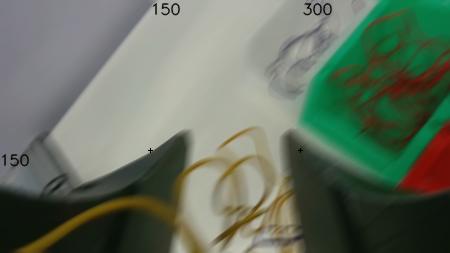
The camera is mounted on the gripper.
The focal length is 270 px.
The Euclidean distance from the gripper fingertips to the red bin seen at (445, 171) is 24.2 centimeters.
